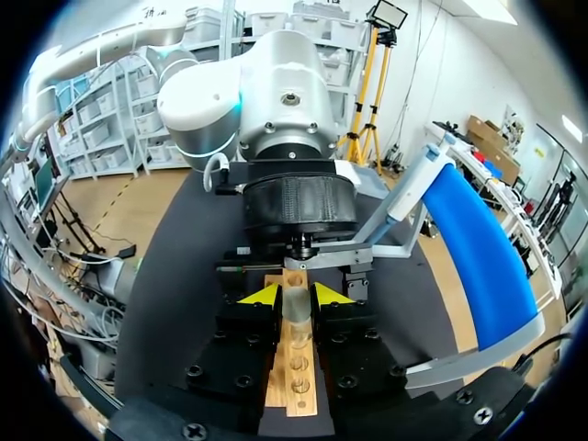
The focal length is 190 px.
Guess how far pixel (167, 316) is from the lens. I need it in centimetres. 26.5 cm.
What distance is pixel (413, 146) from the camera at (centimetres)? 228.0 cm.
Give an estimate of the distance between pixel (167, 316) and pixel (188, 86). I need it in centimetres. 37.0 cm.
Between pixel (413, 146) and pixel (437, 246), what's the distance (centimetres)? 154.9 cm.
